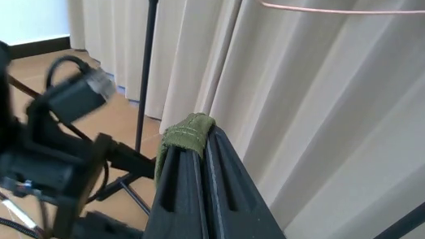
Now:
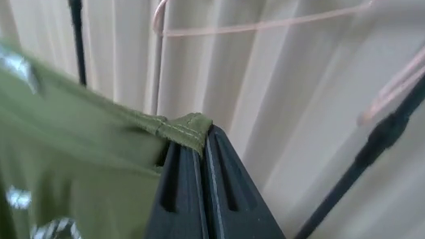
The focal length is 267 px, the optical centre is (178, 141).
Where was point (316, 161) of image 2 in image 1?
[381, 181]
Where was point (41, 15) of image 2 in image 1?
out of view
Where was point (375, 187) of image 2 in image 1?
out of view
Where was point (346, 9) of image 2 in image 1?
out of view
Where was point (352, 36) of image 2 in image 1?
out of view
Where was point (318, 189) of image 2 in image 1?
[376, 213]
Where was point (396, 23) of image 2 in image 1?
out of view
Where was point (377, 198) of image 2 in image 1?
out of view
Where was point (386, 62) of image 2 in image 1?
out of view
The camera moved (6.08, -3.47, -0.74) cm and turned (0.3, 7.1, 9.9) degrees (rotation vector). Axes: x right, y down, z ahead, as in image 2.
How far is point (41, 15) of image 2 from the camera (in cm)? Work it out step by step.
Match in image 1: out of view, so can't triangulate
Depth ~ 101.2 cm
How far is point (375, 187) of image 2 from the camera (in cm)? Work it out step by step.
Match in image 1: out of view, so can't triangulate
Depth ~ 76.3 cm
